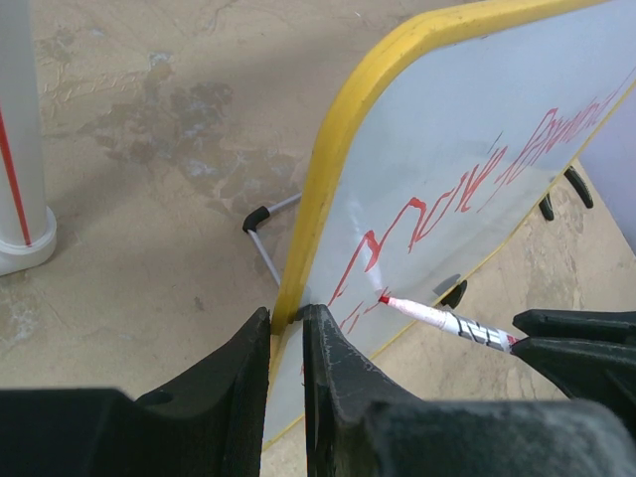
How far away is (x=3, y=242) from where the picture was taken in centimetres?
21.9

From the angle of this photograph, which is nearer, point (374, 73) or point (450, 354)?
point (374, 73)

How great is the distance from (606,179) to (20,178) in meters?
0.806

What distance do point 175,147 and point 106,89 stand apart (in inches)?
2.53

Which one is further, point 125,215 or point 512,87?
point 125,215

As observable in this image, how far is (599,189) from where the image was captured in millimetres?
717

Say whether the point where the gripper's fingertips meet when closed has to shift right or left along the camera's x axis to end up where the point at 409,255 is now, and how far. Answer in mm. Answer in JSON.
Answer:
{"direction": "right", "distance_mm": 52}

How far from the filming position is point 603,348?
18.8 cm

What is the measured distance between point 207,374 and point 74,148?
272 mm

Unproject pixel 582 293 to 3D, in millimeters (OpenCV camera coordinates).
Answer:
(354, 74, 566)

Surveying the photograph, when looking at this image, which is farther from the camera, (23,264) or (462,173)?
(23,264)

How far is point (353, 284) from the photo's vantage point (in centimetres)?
16.7

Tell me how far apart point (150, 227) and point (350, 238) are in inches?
8.54

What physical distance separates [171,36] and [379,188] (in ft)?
1.052

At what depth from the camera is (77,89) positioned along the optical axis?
0.310m

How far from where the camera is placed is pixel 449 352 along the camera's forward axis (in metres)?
0.416

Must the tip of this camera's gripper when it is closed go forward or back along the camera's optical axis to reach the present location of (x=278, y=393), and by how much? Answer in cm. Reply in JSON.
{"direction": "forward", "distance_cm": 5.5}

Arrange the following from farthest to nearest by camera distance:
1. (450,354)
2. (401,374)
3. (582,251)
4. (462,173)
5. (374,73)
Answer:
(582,251) → (450,354) → (401,374) → (462,173) → (374,73)

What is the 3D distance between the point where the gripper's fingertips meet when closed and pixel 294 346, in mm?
23

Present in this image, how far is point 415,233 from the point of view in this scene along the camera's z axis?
0.606 ft

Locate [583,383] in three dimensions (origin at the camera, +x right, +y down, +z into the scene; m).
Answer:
(0.125, 0.068, 0.199)

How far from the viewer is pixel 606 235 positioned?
64.8 cm

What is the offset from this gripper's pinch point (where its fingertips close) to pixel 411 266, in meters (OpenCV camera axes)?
(0.056, -0.011, 0.070)

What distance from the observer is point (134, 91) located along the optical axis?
0.332 m

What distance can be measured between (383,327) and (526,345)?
0.290 ft

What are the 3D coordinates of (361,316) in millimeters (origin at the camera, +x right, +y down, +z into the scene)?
(21, 39, 211)

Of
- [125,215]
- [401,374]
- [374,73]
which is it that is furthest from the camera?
[401,374]
